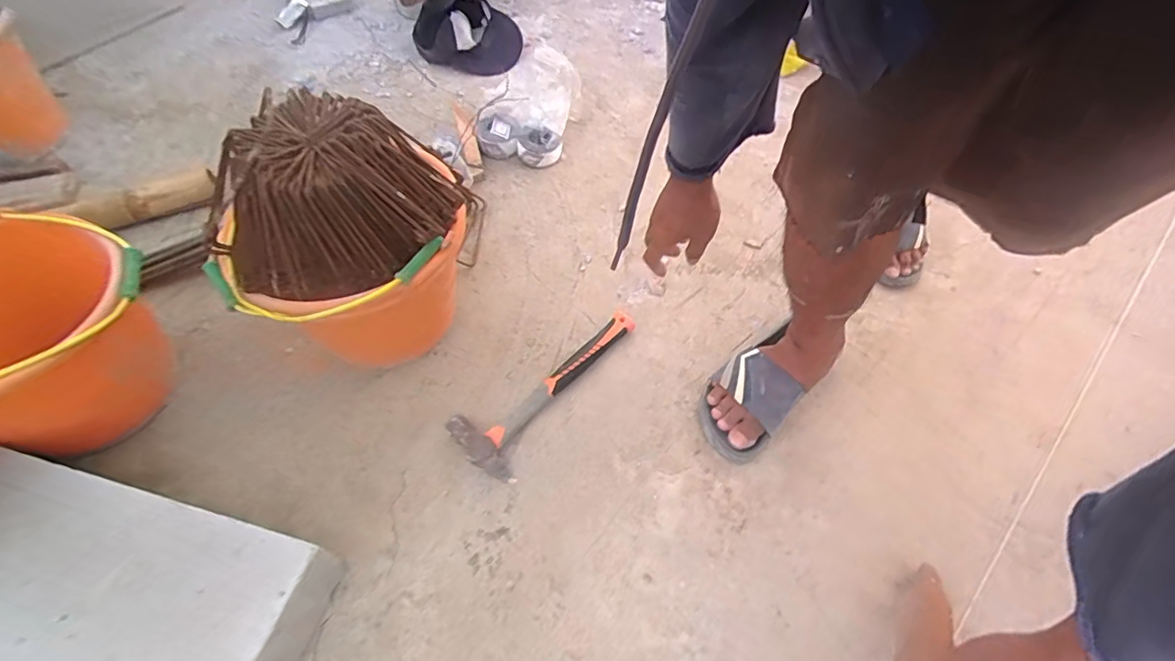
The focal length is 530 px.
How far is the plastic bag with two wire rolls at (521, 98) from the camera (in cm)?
107.0
